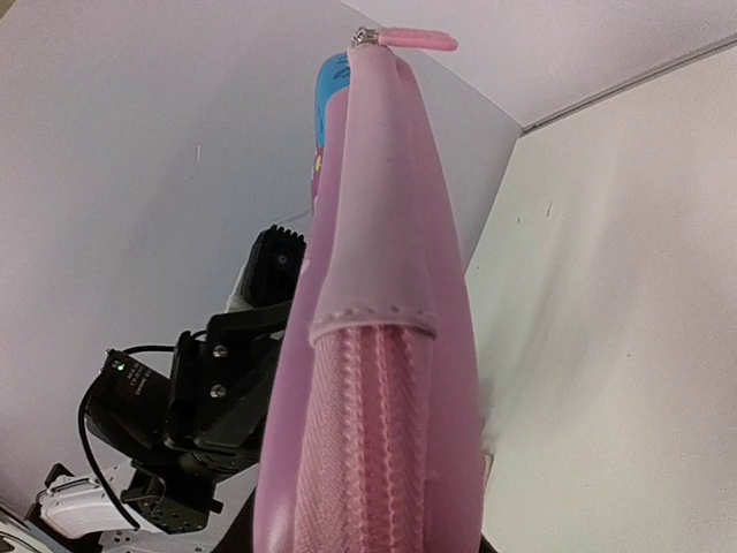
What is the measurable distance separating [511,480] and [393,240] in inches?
14.53

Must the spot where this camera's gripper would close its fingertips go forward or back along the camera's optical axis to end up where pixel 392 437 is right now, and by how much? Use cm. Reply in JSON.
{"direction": "back", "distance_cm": 4.1}

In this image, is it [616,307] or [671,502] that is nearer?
[671,502]

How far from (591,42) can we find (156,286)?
715mm

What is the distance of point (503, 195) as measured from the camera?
63.1 centimetres

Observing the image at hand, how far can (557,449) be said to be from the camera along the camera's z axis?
1.013 feet

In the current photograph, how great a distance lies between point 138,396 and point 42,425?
436 millimetres

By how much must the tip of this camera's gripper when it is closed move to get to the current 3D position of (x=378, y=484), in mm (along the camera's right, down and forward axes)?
(0, -23, -44)

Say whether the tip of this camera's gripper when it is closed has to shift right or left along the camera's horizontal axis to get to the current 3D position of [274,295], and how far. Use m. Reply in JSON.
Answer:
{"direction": "left", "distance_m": 0.056}

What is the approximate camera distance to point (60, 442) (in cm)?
45.2

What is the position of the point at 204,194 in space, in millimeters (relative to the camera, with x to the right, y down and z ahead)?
(-224, -119, 531)

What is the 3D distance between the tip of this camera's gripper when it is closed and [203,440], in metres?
0.102

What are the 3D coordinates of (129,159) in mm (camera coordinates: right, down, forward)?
(-336, -171, 494)

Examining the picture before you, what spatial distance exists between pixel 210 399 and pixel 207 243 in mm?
412

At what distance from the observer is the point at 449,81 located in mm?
658

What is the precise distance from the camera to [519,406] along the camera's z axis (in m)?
0.384

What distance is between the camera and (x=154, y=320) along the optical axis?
0.508m

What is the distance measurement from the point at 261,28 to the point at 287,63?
0.272 feet

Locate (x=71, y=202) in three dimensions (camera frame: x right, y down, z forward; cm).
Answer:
(-42.0, -10.9, 46.6)

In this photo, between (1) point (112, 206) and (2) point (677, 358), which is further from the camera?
(1) point (112, 206)

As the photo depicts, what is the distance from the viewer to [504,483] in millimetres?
343

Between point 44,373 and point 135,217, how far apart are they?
27.8 centimetres

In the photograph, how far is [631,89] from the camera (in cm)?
41.9

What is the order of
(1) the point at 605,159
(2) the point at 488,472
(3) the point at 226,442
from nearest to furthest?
1. (3) the point at 226,442
2. (2) the point at 488,472
3. (1) the point at 605,159

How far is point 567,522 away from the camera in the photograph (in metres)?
0.256

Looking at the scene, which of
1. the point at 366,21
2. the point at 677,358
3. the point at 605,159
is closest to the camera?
the point at 677,358

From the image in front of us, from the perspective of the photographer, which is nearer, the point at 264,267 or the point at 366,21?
the point at 264,267
